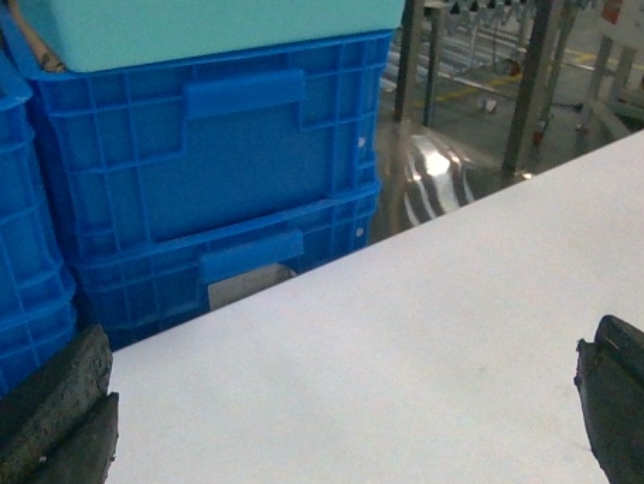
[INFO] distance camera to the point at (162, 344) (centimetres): 46.3
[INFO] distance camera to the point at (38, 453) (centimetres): 7.6
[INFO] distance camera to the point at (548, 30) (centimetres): 116.2
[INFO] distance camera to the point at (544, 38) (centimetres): 117.0
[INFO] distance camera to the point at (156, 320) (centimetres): 52.6
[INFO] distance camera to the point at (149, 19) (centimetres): 39.0
